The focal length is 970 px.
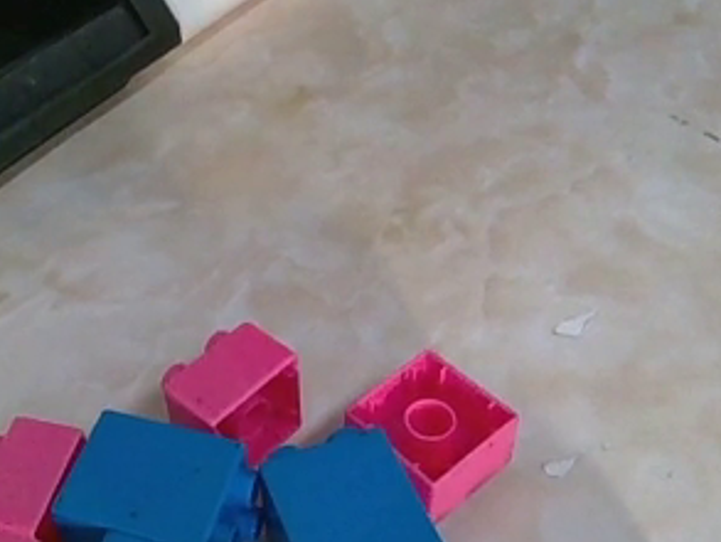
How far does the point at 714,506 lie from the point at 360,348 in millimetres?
104

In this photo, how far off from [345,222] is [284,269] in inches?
1.21

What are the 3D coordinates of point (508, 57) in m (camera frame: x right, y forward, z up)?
(0.060, 0.415, 0.088)

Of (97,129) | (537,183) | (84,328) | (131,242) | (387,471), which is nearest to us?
(387,471)

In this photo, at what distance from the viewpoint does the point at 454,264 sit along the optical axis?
326 millimetres

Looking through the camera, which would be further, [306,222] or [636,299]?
[306,222]

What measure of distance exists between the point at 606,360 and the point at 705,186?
3.64 inches

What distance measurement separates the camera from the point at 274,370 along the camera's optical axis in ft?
0.824

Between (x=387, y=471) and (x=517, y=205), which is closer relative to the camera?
(x=387, y=471)

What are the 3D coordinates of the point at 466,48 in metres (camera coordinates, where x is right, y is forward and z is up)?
(0.043, 0.420, 0.094)

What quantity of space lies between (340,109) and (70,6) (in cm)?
12.3

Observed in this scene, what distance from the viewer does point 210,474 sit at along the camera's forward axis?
228 mm

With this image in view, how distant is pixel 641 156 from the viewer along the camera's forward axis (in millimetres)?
366

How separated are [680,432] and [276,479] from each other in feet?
0.387

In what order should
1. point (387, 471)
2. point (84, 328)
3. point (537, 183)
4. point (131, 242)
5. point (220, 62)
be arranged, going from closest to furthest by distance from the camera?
point (387, 471)
point (84, 328)
point (131, 242)
point (537, 183)
point (220, 62)

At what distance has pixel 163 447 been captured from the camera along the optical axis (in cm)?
23.2

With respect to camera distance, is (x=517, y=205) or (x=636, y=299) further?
(x=517, y=205)

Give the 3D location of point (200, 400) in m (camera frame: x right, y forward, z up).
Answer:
(-0.041, 0.244, -0.033)

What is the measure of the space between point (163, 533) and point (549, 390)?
12.4cm

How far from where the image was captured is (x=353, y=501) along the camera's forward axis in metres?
0.223

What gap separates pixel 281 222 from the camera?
34.0 centimetres

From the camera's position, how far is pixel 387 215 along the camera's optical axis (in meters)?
0.344

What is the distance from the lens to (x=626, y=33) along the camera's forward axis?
1.403 feet
